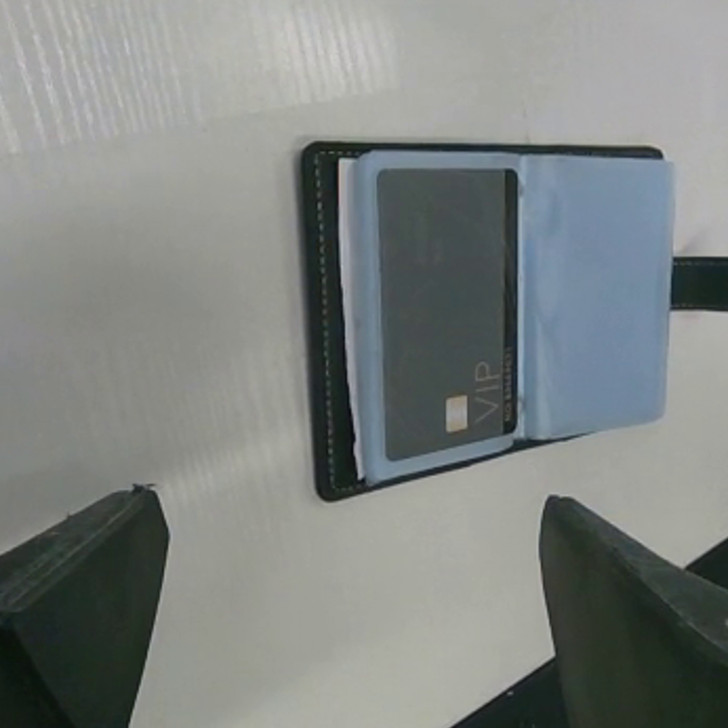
Is it necessary for the grey credit card to move right to become aligned with the motionless gripper?
a. No
b. Yes
a
which way from the gripper is the card holder at (489, 282) in the image, left or right?
a. left
b. right
b
Does a 2 in forward stroke of the gripper leave the fingertips short of the card holder at (489, 282)?
a. Yes
b. No
a
